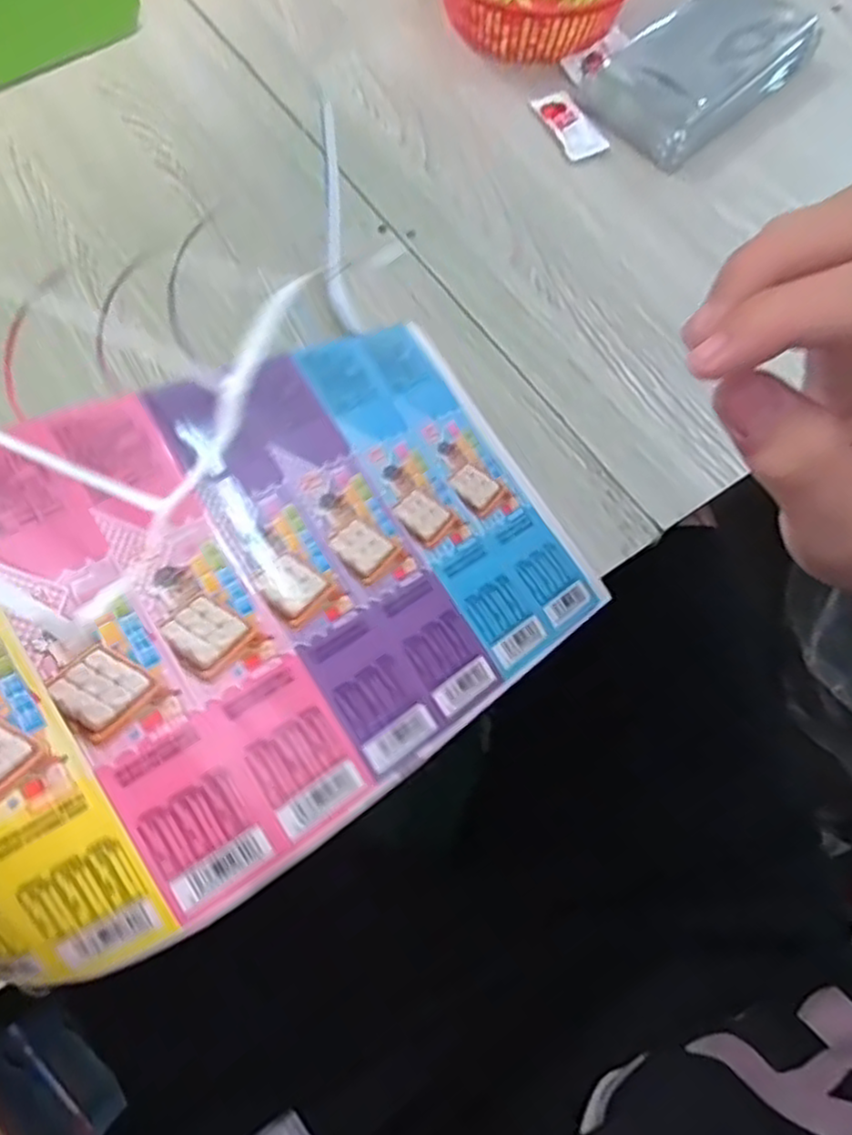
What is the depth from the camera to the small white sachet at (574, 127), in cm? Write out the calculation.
Edges: (548, 95), (592, 157)
Real size parallel to the image plane ≈ 4.9 cm
Size in pixels = √((592 − 548)² + (157 − 95)²) = 76 px
Focal length ≈ 730 px
Distance from the camera = focal length × real size / size in pixels = 730 × 4.9 / 76 = 47.1 cm
